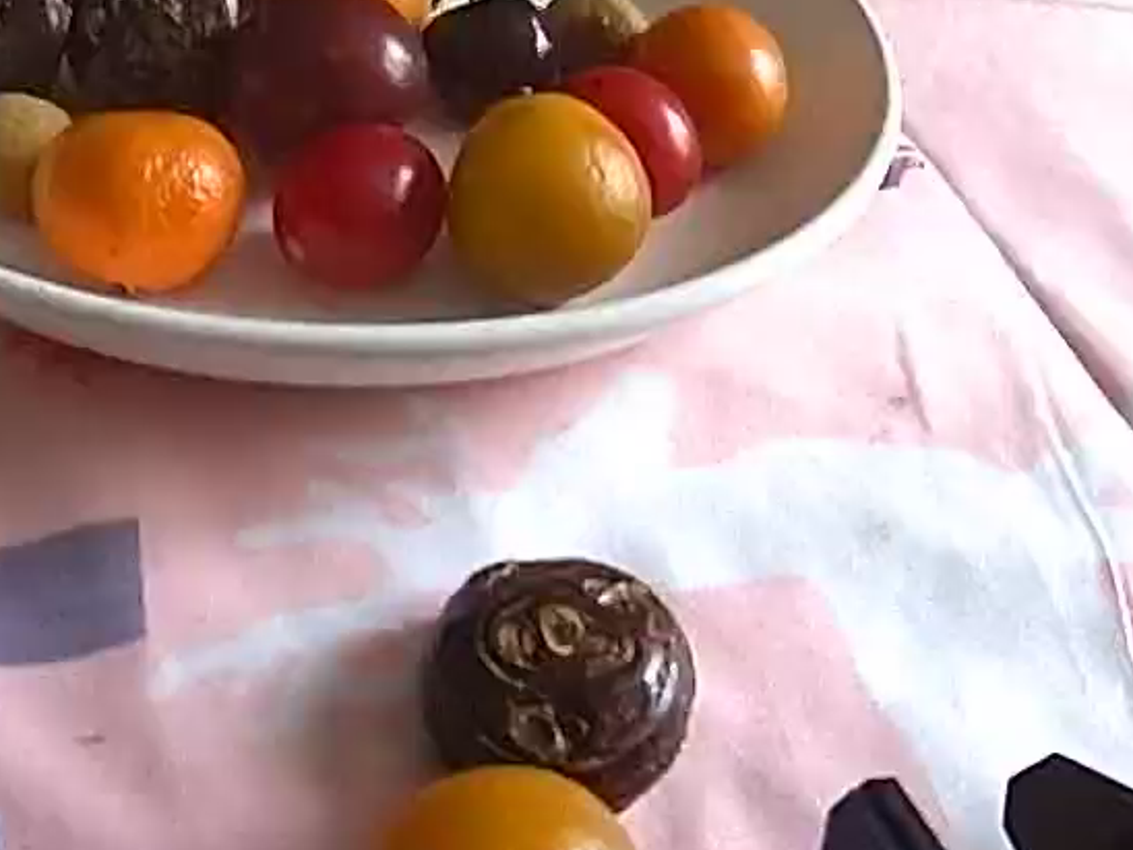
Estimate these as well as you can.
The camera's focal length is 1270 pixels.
[request] Scanning the photo from left to right, which object comes up first: the red tomato at (x=362, y=199) or the orange fruit at (x=133, y=189)?
A: the orange fruit B: the red tomato
[reply] A
[request] One statement says the red tomato at (x=362, y=199) is right of the image centre; another says it is left. Which should be accepted, the first or the second?
A: the first B: the second
[reply] B
